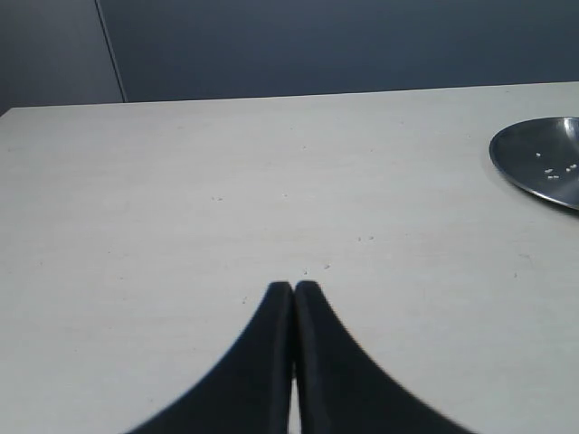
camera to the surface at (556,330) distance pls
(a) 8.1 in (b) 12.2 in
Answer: (b)
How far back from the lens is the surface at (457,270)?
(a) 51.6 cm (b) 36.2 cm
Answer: (b)
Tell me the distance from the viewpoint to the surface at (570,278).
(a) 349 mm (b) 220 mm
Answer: (a)
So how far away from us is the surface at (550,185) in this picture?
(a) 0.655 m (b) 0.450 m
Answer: (b)
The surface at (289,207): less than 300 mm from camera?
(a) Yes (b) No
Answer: (b)
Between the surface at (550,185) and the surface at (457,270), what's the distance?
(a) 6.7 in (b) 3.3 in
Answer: (a)
